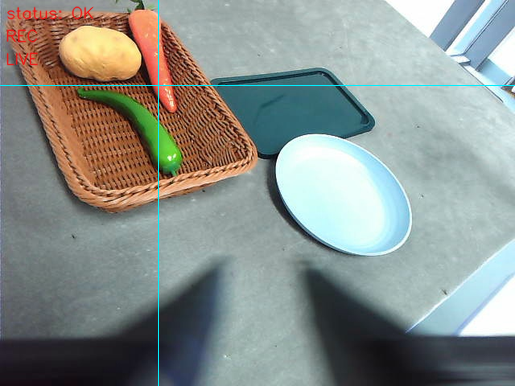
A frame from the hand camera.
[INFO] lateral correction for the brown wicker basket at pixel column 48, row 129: Left
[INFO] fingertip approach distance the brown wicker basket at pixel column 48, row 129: 225 millimeters
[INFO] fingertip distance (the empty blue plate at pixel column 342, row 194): 399 millimeters
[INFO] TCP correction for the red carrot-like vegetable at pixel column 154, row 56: 139 millimeters to the left, then 72 millimeters up
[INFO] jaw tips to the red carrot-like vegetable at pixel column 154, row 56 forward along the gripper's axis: 384 millimeters
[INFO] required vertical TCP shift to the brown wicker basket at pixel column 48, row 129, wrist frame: 8 millimeters up
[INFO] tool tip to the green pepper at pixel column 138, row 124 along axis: 302 millimeters
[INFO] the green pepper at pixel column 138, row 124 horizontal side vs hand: Left
